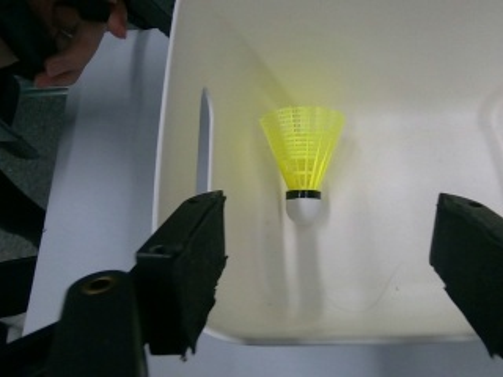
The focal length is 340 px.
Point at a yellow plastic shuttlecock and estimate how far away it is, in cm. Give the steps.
Location: (301, 128)
Opposite edges: (302, 107), (302, 222)
Span in pixels = 222 − 107 = 115 px
Real span ≈ 8.2 cm
Distance from the camera = focal length × real span / span in pixels = 340 × 8.2 / 115 = 24.2 cm
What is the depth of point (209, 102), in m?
0.194
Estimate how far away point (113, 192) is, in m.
0.282
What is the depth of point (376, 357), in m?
0.233
